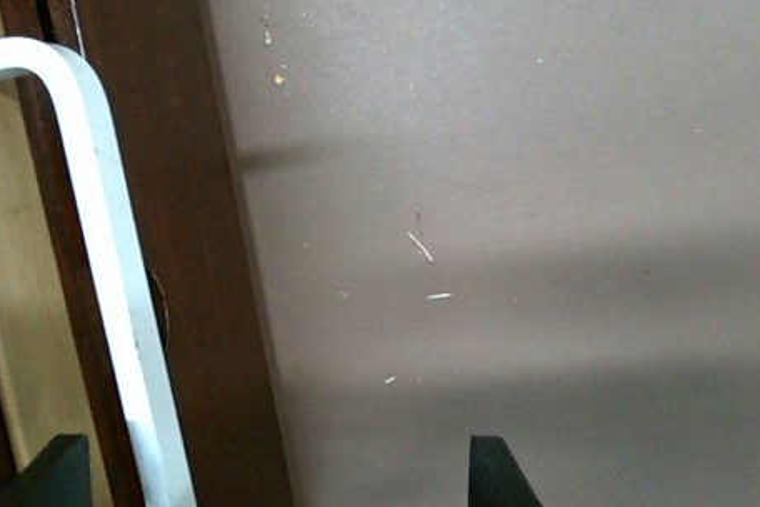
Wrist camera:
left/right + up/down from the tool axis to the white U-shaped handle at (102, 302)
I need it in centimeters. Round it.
About 4 cm to the left and 4 cm up.

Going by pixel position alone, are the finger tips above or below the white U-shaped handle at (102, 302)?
In the photo, the finger tips are below the white U-shaped handle at (102, 302).

